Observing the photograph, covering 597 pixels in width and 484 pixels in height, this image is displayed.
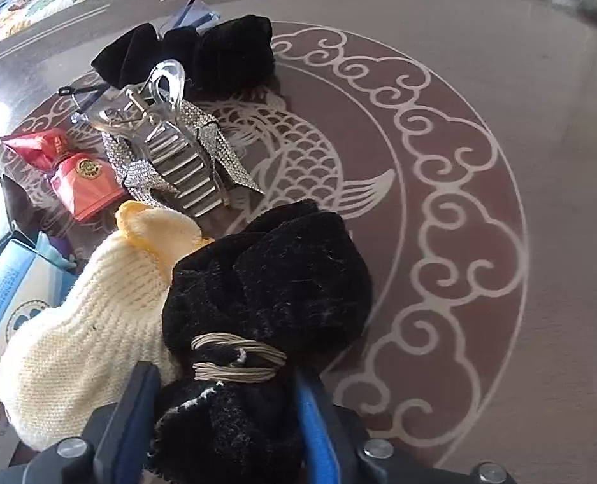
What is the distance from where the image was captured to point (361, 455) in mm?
77

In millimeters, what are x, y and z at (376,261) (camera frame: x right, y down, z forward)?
(31, 7, 152)

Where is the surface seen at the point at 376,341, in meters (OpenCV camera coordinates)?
(0.029, 0.035, 0.136)

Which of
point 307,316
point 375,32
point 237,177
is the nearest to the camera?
point 307,316

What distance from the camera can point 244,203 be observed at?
17.4 centimetres

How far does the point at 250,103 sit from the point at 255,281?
0.418ft

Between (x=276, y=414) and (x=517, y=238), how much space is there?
0.392 feet

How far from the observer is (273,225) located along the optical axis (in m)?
0.134

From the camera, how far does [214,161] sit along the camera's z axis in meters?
0.158

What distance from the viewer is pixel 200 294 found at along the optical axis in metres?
0.115

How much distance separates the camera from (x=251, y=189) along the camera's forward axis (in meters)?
0.174

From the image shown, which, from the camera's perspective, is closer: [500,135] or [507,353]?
[507,353]

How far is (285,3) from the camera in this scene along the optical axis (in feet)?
0.870

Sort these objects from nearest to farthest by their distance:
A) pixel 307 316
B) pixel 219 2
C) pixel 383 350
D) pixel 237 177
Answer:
pixel 307 316 → pixel 383 350 → pixel 237 177 → pixel 219 2

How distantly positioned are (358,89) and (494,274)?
4.71 inches

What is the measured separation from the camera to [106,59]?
0.604 feet

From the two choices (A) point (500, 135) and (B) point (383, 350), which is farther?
(A) point (500, 135)

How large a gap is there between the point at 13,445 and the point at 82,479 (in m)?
0.111

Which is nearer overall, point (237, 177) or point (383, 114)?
point (237, 177)

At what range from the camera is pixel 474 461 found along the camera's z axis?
11.0 centimetres

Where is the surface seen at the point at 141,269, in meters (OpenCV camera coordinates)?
(-0.055, 0.010, 0.131)

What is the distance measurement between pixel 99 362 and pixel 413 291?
0.113 metres

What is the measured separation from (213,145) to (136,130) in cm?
3.4
